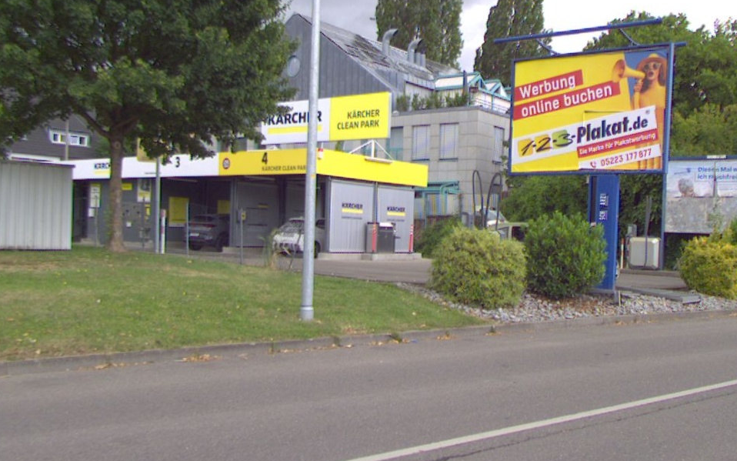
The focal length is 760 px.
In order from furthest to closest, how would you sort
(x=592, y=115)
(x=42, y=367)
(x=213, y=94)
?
(x=592, y=115) > (x=213, y=94) > (x=42, y=367)

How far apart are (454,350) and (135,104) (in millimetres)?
7637

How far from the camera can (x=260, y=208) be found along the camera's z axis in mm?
29809

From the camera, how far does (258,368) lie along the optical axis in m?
8.28

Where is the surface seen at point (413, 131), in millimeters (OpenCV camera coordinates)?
(2487, -5193, 41740)

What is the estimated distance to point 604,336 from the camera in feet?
38.7

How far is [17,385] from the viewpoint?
7047 mm

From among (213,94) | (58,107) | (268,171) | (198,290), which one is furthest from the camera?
(268,171)

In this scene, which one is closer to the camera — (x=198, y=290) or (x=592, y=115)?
(x=198, y=290)

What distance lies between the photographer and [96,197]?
112ft

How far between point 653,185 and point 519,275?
1888cm

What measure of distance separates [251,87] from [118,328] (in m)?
6.12

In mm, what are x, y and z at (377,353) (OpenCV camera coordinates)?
(112, 1471, 9434)

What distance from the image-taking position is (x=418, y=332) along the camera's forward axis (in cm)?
1088

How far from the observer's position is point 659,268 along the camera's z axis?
25.5m

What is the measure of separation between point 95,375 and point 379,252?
63.5 feet

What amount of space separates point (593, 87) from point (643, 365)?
910cm

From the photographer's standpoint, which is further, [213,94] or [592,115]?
[592,115]

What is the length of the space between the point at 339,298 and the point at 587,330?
4147 mm

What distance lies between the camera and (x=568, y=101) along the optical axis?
56.7ft

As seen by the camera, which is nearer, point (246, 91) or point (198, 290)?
point (198, 290)

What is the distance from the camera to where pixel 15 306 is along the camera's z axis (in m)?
9.02

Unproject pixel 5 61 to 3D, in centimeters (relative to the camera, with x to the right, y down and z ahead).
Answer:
(-574, -257, 1228)
